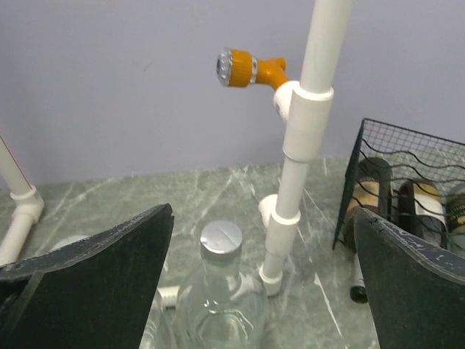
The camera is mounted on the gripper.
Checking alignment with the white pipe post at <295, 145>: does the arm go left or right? right
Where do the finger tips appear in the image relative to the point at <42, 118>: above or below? below
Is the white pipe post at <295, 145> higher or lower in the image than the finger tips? higher
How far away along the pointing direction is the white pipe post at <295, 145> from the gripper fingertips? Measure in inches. 4.5
